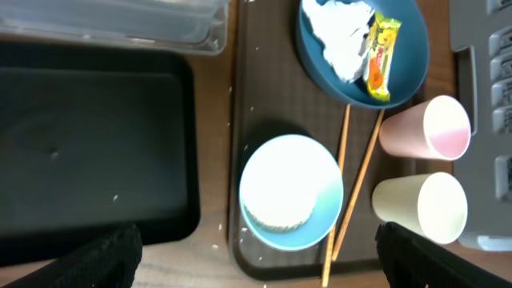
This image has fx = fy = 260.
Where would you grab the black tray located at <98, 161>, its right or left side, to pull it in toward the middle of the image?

Right

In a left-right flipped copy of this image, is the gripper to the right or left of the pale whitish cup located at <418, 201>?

Right

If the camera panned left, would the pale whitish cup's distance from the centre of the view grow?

Yes

